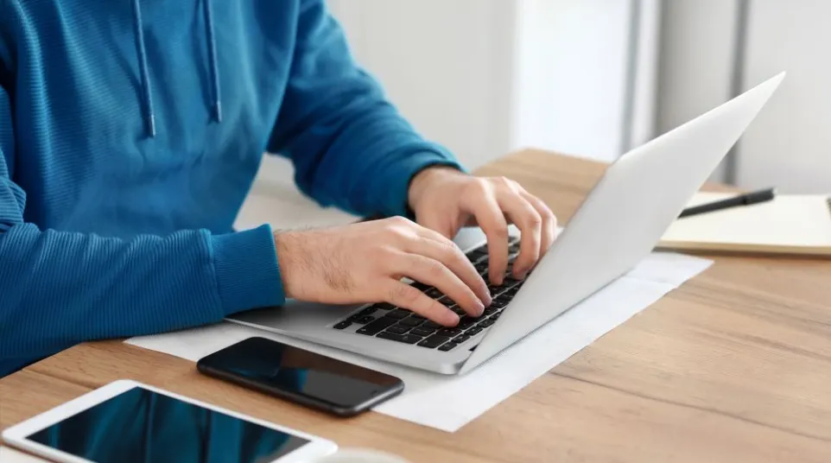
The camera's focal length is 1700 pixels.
Could you check if the white paper sheet is closer to the camera than 2 m?
[a] Yes
[b] No
[a]
From where this photo was taken, how far away is the laptop at [565, 263]?
[a] 1.3 m
[b] 0.6 m
[a]
Please tell me the depth of the black smartphone at [301, 377] as seen from the camera.
[a] 0.6 m
[b] 0.3 m
[c] 1.2 m
[c]
The ribbed cuff at [247, 269]: more than 2 m from the lens or not?
[a] Yes
[b] No
[b]
Give the depth of the black pen relative to the camera.
[a] 0.2 m
[b] 0.4 m
[c] 1.6 m
[d] 0.8 m
[c]
